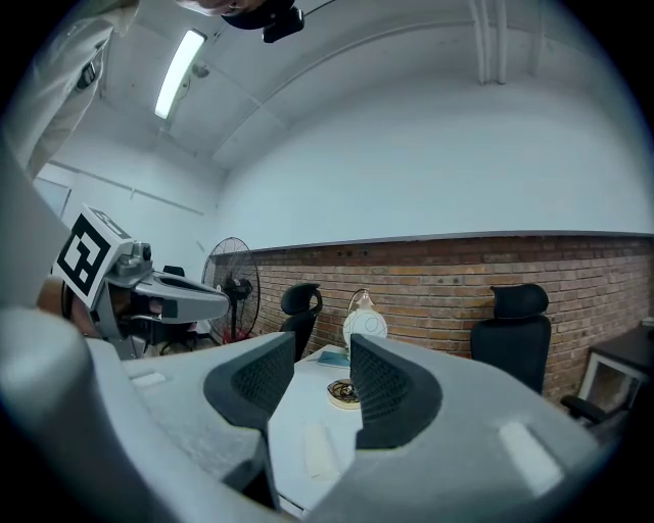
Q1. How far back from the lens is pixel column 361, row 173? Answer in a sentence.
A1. Pixel column 361, row 173 is at a depth of 940 millimeters.

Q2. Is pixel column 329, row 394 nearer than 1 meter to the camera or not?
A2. yes

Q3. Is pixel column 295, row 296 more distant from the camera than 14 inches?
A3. yes

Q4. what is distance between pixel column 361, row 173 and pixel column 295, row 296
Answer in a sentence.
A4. A string stretched from pixel column 361, row 173 to pixel column 295, row 296 would measure 875 millimeters.

